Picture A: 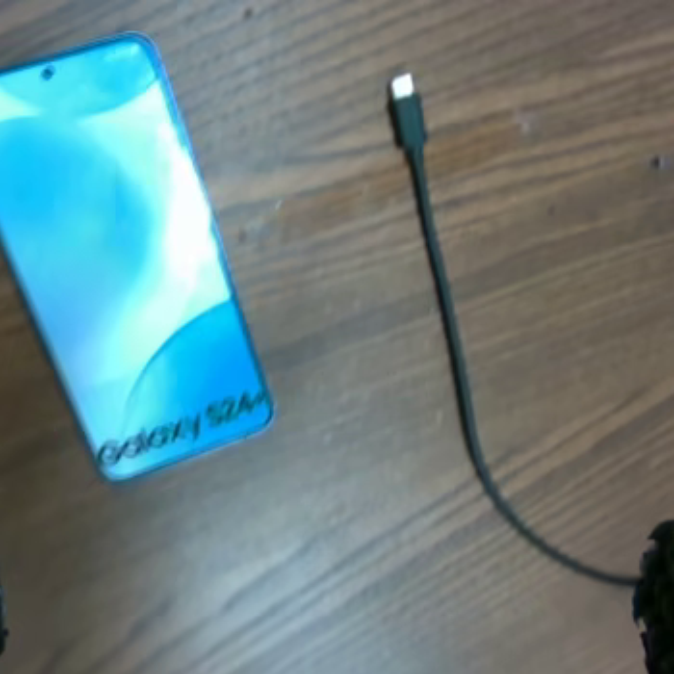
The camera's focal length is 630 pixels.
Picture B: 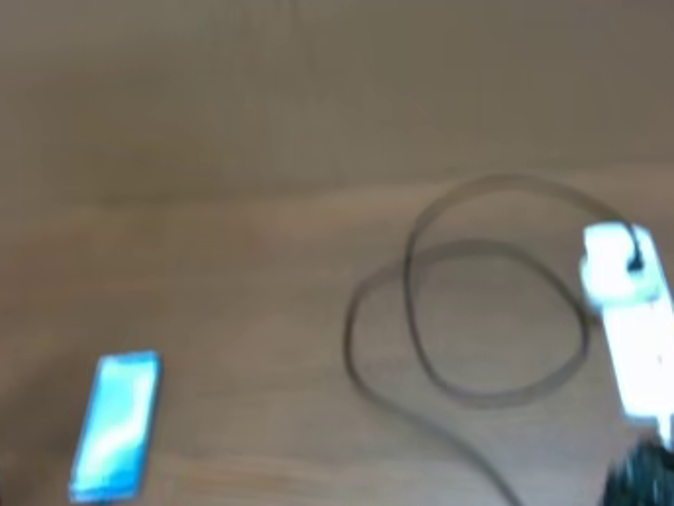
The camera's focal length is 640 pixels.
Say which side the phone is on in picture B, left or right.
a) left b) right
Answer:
a
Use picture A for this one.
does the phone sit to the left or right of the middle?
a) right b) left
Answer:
b
